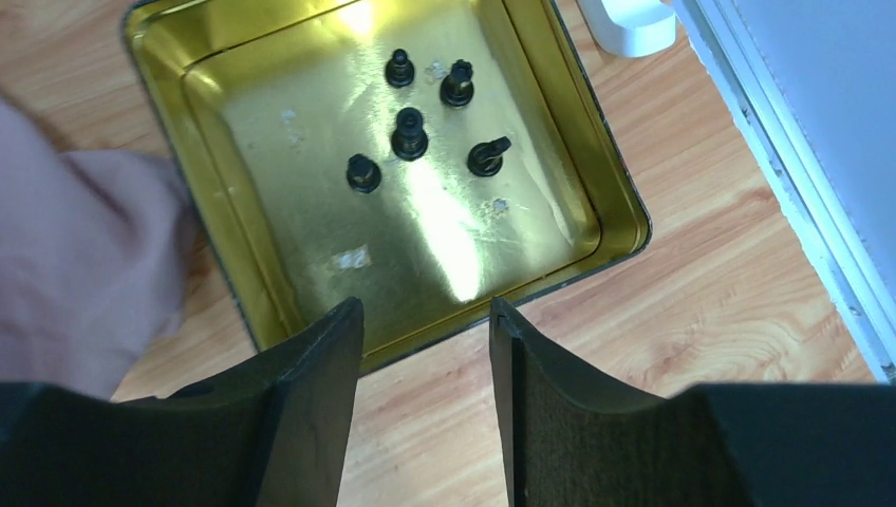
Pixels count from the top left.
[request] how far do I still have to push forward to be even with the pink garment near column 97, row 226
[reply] I'd say 4.0 cm.
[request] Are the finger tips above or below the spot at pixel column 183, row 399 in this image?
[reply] In the image, the finger tips are above the spot at pixel column 183, row 399.
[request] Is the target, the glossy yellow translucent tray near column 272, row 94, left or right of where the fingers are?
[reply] Pretty sure it's left.
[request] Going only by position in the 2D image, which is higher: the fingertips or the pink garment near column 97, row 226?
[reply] In the 2D image, the pink garment near column 97, row 226 appears higher than the fingertips.
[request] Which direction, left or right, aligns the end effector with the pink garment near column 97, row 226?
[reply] I'm going with left.
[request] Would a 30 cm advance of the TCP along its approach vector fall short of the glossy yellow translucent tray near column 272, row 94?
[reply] no
